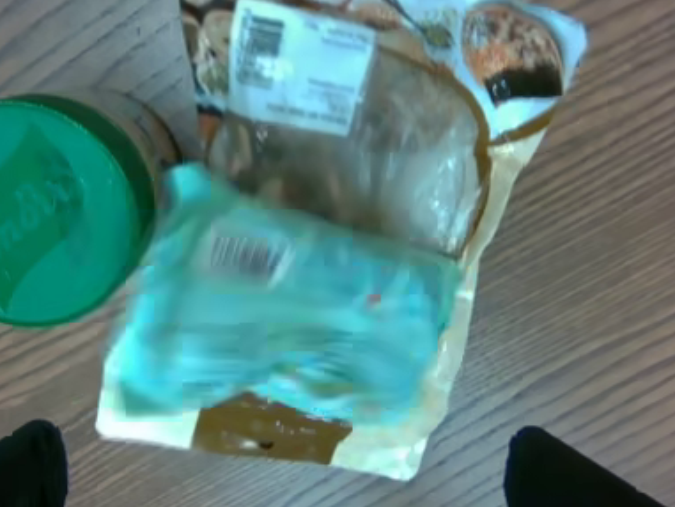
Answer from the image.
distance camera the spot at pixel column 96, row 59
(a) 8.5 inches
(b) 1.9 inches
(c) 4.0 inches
(a) 8.5 inches
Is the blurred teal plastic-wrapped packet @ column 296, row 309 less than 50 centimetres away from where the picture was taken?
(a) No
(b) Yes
(b) Yes
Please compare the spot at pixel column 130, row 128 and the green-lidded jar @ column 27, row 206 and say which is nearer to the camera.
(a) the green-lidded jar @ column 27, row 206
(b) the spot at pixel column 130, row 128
(a) the green-lidded jar @ column 27, row 206
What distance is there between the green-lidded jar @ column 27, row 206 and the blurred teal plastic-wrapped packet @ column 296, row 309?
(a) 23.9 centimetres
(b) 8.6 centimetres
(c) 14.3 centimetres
(b) 8.6 centimetres
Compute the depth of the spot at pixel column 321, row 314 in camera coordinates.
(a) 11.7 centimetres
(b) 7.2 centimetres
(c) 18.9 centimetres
(c) 18.9 centimetres
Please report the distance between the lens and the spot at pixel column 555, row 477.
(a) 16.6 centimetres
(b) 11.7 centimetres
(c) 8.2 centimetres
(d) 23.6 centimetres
(c) 8.2 centimetres
